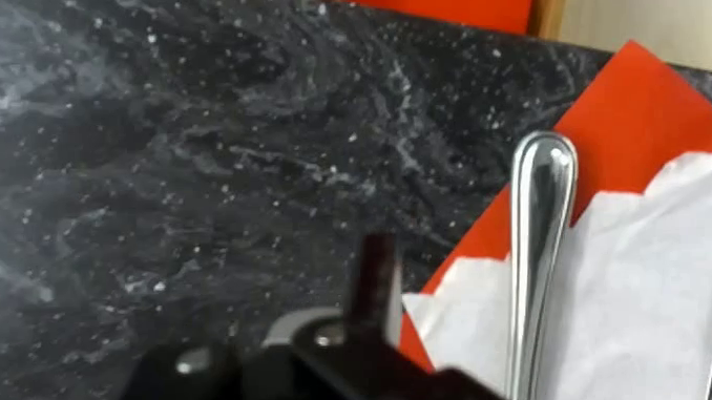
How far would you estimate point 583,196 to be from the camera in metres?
0.25

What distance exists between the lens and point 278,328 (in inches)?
9.96

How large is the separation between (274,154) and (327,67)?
0.110ft

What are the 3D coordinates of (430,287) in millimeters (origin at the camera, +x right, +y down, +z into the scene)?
(25, 29, 255)

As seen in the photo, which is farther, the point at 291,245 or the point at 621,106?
the point at 291,245

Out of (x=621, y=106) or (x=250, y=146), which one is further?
(x=250, y=146)

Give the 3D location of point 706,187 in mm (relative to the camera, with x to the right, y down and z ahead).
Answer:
(115, -4, 240)

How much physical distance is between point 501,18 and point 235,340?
21.4 cm

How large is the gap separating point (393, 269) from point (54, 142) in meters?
0.17

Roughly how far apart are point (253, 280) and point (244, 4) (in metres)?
0.09

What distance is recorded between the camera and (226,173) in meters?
0.26

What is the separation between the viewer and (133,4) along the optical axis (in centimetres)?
26.3

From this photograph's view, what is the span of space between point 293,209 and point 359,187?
0.02m

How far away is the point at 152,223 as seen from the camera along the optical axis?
0.27 metres

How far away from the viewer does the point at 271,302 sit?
0.863ft

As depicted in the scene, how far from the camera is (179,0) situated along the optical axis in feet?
0.86

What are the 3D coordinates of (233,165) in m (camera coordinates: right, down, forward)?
(-0.040, -0.012, 0.262)

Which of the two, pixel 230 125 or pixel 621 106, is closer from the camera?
pixel 621 106

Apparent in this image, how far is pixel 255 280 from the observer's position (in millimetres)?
263

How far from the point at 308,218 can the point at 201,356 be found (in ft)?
0.49

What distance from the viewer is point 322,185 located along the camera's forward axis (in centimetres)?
25.9
